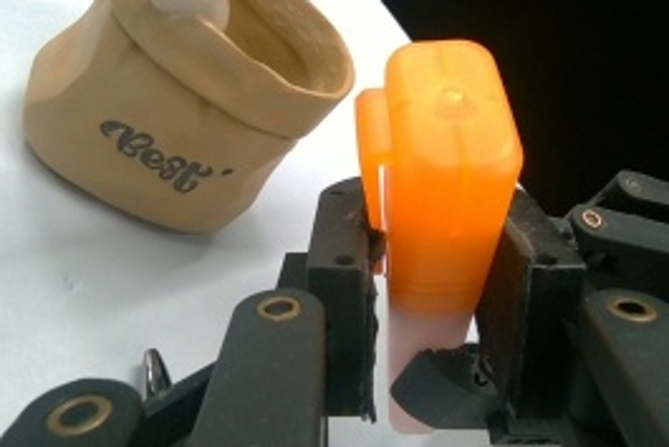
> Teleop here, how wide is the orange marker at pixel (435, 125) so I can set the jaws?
approx. 23mm
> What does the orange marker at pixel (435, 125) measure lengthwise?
approx. 47mm
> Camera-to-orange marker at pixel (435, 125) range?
approx. 76mm
